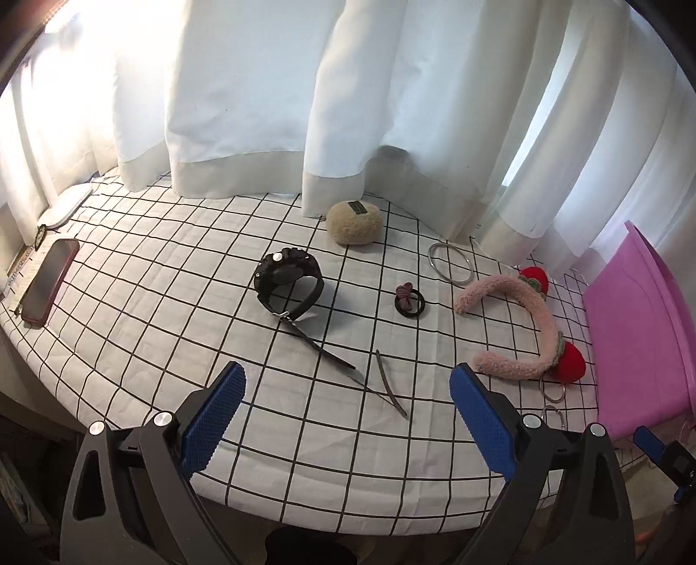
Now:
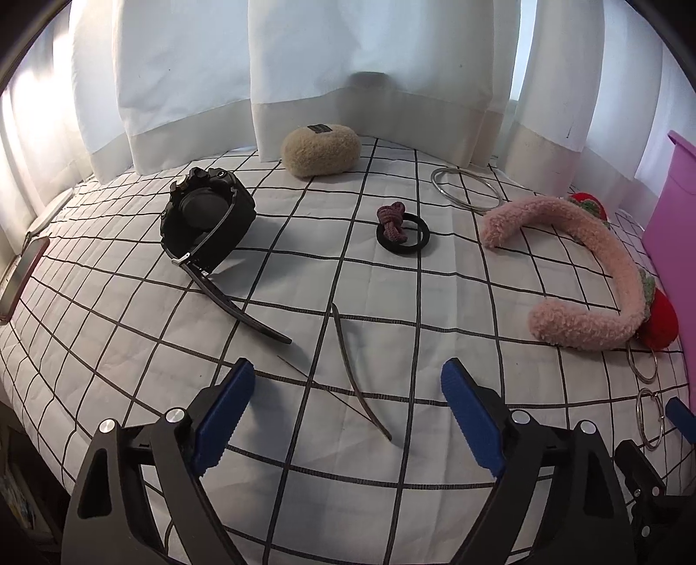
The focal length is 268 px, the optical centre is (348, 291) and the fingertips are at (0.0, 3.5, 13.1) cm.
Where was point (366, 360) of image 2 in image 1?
[391, 378]
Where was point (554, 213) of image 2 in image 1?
[507, 287]
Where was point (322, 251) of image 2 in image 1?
[363, 311]
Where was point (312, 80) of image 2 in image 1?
[356, 162]
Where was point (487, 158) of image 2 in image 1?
[470, 230]
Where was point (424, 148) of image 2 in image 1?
[424, 219]
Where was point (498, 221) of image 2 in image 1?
[466, 300]
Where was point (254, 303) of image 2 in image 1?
[327, 343]
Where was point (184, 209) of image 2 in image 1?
[275, 274]
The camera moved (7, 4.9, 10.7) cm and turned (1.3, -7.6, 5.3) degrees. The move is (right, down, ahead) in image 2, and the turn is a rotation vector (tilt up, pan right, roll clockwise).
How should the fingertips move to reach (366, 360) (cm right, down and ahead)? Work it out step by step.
Match in image 1: (391, 378)
Lens distortion: small
Corrected for the turn = (391, 378) rotated by (-1.3, 7.6, -5.3) degrees = (438, 382)
Parallax in x = 438 - 366 = 72 px
Pixels from centre = 438 - 348 = 90 px
Depth = (focal length * move right - pixels from centre * move ahead) / parallax = (268 * 7 - 90 * 10.7) / 72 = (1876 - 963) / 72 = 913 / 72 = 12.7 cm
Right of the camera = (x - centre x) * depth / focal length = (366 - 348) * 12.7 / 268 = 0.9 cm
Down from the camera = (y - centre y) * depth / focal length = (360 - 291) * 12.7 / 268 = 3.3 cm
From the fingertips = (right, down, depth) - fingertips = (0.9, 3.3, 12.7) - (0.0, 3.5, 13.1) = (0.9, -0.2, -0.4) cm
Between the fingers? yes
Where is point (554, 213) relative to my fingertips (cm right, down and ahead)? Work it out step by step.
Match in image 1: (507, 287)
Lens distortion: too large to triangulate
Depth by eye ≈ 17.8 cm
Right of the camera ≈ 18.4 cm
Down from the camera ≈ -6.9 cm
From the fingertips = (right, down, depth) - fingertips = (18.4, -6.9, 17.8) - (0.0, 3.5, 13.1) = (18.4, -10.4, 4.7) cm
Between the fingers? no
